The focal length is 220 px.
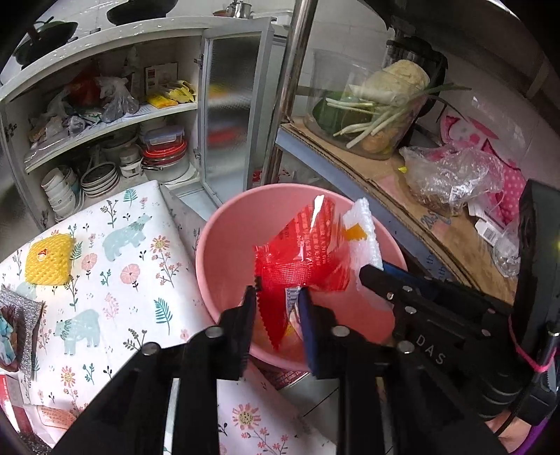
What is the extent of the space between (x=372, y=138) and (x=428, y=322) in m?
0.30

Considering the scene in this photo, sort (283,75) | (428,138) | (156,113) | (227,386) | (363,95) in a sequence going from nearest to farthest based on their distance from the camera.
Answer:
(227,386)
(363,95)
(283,75)
(428,138)
(156,113)

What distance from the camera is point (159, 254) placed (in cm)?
18.2

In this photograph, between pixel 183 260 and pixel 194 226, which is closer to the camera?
pixel 183 260

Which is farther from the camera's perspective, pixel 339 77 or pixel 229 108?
pixel 229 108

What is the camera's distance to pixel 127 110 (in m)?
0.57

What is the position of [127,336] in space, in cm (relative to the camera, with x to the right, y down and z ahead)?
(-12.5, 8.2, 13.3)

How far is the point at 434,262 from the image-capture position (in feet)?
0.77

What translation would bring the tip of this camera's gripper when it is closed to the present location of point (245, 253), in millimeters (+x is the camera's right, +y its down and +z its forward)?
(-42, -14, 144)

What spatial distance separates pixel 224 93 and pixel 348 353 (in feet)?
2.21

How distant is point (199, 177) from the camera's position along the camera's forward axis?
35.90 inches

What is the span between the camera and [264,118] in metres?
0.43

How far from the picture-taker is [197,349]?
0.07m

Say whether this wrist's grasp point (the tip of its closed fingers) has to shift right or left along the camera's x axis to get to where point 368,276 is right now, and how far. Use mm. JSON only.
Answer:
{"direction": "right", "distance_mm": 69}

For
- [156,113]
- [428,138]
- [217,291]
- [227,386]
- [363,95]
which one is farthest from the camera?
[156,113]

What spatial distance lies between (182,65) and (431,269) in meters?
1.15

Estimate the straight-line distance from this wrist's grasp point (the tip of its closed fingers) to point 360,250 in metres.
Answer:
0.08

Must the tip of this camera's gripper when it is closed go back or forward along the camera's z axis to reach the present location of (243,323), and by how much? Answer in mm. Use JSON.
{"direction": "back", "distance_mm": 41}

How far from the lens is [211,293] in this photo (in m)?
0.16

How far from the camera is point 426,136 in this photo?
0.44m

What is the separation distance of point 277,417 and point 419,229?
26.1 centimetres

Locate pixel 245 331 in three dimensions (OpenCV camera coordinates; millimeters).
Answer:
(-14, 41, 87)

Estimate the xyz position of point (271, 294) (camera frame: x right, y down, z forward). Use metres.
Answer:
(-0.004, 0.035, 0.130)

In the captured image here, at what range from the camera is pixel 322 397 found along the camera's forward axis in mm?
493

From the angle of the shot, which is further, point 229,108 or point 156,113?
point 156,113

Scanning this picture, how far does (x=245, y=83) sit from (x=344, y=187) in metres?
0.36

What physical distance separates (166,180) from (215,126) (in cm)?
37.0
